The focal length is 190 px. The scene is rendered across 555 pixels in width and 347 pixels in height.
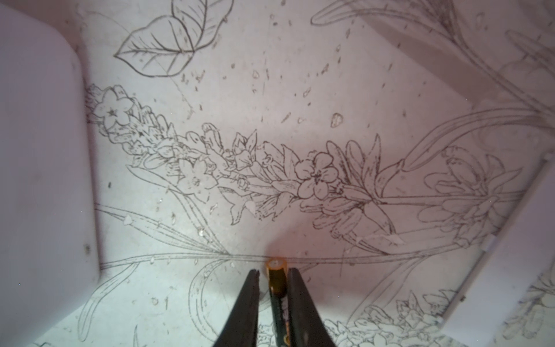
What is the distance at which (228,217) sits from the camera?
10.3 cm

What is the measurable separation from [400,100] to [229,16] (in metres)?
0.087

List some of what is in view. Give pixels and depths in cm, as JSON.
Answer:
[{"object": "battery", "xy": [277, 279], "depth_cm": 9.7}]

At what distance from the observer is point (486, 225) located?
0.093 m

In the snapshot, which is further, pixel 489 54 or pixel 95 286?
pixel 95 286

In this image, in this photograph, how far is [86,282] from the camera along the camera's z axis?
0.103m

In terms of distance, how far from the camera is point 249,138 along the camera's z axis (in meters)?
0.097

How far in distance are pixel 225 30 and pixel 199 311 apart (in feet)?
0.458

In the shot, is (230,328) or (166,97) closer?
(230,328)

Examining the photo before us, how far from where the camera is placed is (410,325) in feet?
0.335

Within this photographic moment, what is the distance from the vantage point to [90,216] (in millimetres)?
105

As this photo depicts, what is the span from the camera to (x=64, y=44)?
0.299 feet

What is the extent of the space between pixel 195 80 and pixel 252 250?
0.282ft

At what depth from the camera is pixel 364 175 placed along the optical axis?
0.095 m

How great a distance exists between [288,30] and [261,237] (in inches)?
3.73

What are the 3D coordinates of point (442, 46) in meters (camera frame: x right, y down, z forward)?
(0.075, -0.051, 0.085)

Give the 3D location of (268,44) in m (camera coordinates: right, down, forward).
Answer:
(-0.002, -0.054, 0.091)

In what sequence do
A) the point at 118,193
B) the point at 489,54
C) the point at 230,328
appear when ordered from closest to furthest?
the point at 230,328 → the point at 489,54 → the point at 118,193
